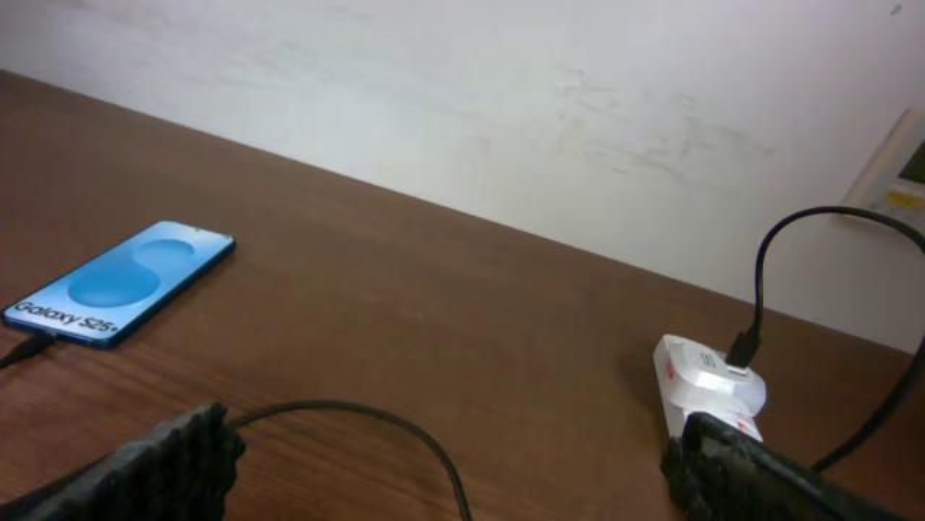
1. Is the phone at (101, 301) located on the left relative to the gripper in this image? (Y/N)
Y.
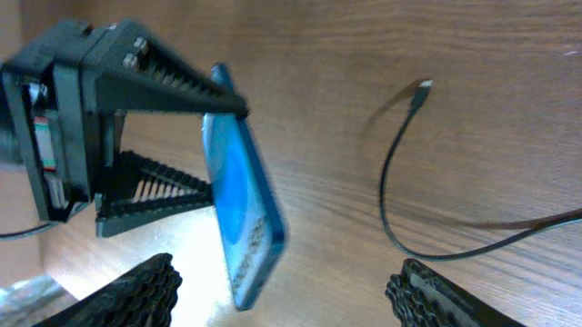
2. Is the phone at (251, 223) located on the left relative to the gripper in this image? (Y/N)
Y.
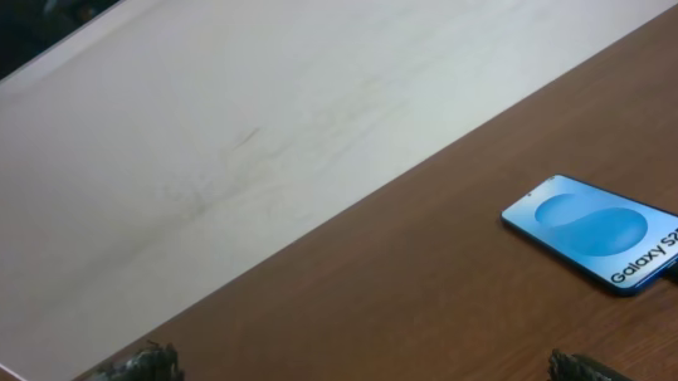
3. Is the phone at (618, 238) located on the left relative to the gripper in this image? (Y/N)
N.
